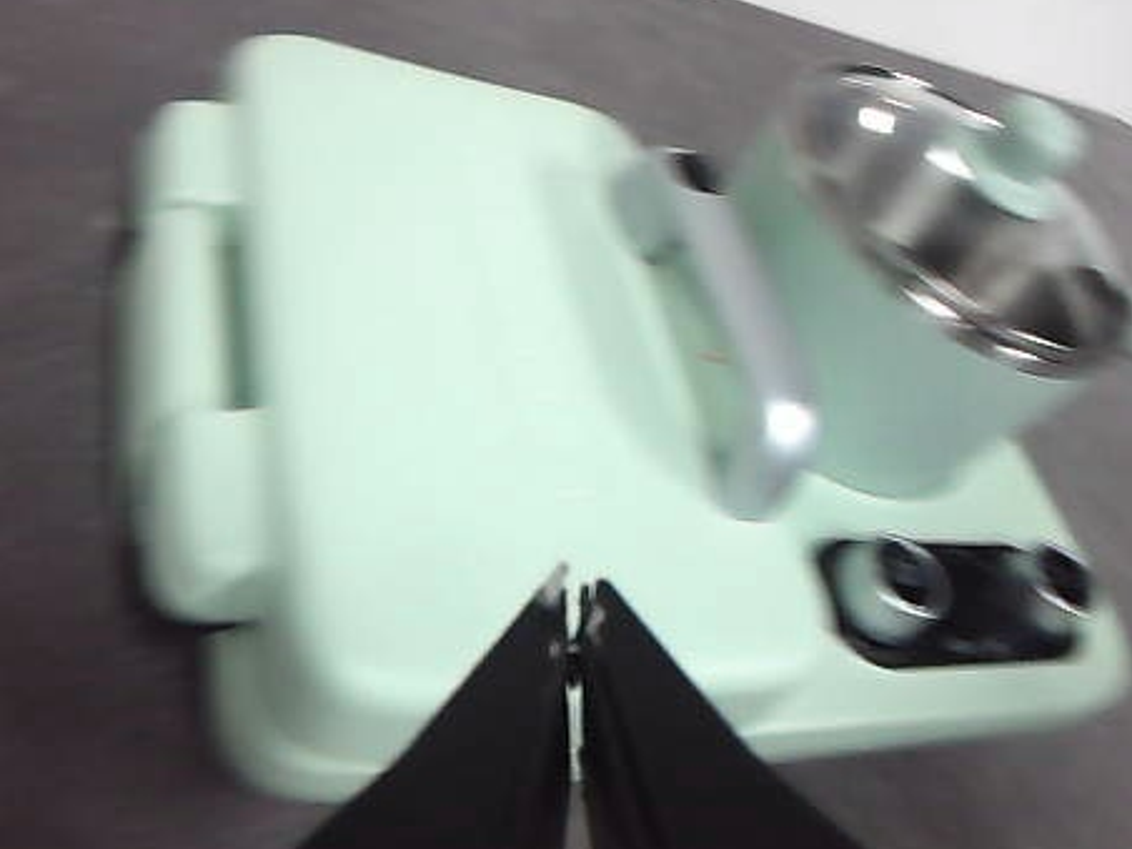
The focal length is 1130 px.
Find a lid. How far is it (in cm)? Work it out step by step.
Position in the image: (947, 194)
Edge pixels: (844, 68), (1123, 333)
Apparent size = √((1123 − 844)² + (333 − 68)²) = 385 px
Physical size ≈ 14.9 cm
Distance = focal length × physical size ÷ apparent size = 1130 × 14.9 ÷ 385 = 43.7 cm
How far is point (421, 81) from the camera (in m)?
0.422
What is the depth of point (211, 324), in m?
0.322
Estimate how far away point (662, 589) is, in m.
0.314
